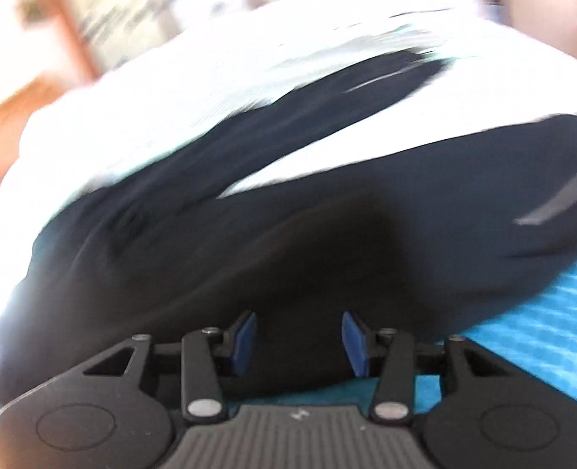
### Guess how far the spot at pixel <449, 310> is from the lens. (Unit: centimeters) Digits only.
14.9

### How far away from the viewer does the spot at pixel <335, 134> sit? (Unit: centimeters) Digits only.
36.4

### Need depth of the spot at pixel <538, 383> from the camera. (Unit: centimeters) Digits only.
5.1

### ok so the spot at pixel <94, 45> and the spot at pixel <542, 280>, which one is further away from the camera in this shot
spot at pixel <94, 45>

